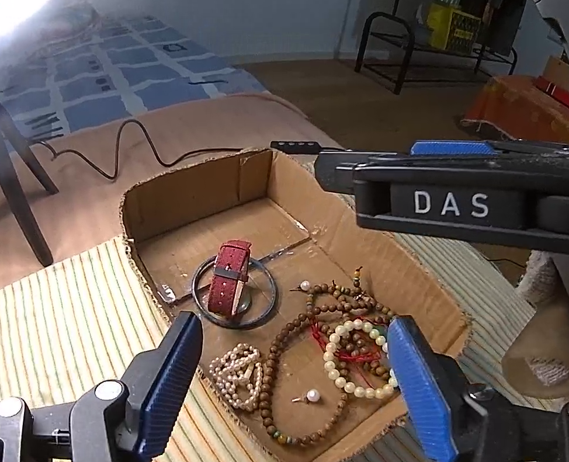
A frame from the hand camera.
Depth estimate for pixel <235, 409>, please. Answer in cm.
22.2
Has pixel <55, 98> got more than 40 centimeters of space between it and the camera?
yes
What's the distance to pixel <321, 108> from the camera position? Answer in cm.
141.9
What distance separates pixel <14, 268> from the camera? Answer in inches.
11.2
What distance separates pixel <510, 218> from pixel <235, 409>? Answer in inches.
8.3
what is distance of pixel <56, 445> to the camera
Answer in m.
0.062
